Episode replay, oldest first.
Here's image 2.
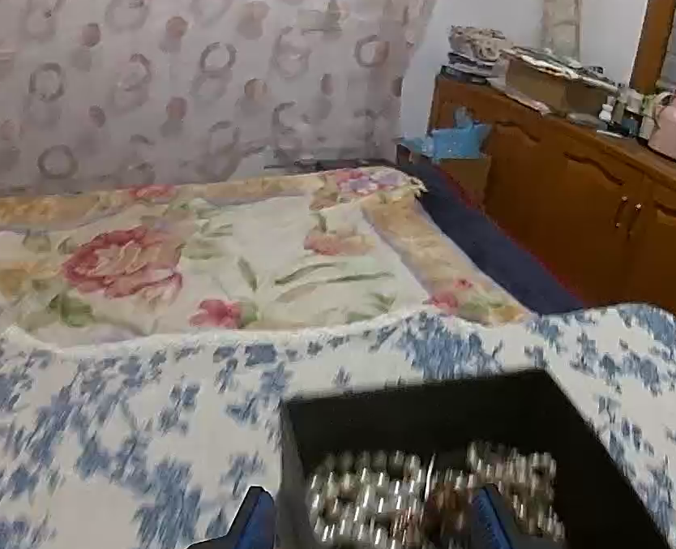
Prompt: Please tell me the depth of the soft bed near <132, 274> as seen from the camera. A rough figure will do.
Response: 90 centimeters.

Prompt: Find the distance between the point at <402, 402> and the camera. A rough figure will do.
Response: 21 centimeters.

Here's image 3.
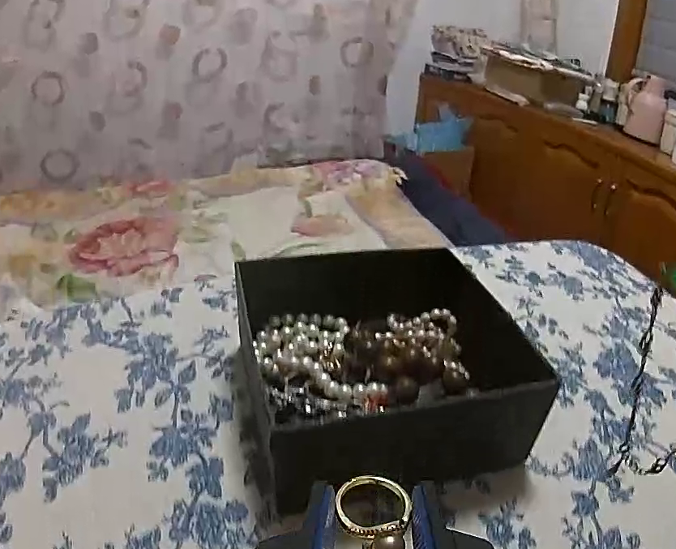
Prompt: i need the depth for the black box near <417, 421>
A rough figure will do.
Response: 18 centimeters.

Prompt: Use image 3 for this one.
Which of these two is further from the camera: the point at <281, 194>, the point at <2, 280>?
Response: The point at <281, 194>.

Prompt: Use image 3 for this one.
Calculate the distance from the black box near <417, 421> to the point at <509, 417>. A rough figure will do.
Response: 5 centimeters.

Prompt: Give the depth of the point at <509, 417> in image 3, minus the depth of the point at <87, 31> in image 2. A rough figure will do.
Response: -130 centimeters.

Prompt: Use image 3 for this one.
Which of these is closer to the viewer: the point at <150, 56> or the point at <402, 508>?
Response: The point at <402, 508>.

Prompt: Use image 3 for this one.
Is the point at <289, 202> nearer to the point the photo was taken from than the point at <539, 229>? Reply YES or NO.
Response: YES.

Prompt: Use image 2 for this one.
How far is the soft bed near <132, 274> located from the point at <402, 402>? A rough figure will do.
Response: 81 centimeters.

